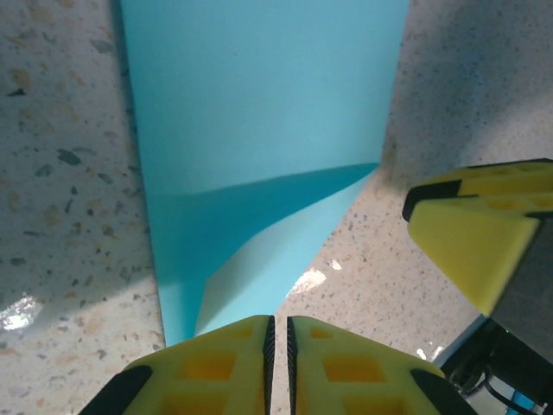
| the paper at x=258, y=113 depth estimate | 4.1 in |
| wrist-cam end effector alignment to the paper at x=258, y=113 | left: 0.3 in / up: 2.0 in |
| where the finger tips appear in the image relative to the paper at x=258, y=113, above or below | below |
